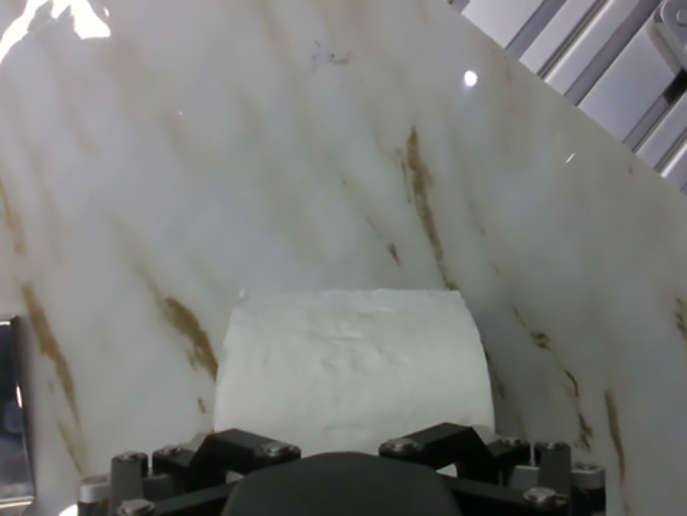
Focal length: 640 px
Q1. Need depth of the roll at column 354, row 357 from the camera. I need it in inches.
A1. Depth: 10.1 in.

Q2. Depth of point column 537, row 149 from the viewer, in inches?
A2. 13.4 in, roughly.

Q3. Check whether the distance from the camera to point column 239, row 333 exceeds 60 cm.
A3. No.

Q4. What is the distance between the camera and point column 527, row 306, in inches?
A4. Approximately 13.4 in.

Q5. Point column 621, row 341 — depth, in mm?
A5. Point column 621, row 341 sits about 340 mm away.

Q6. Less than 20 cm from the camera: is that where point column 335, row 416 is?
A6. No.

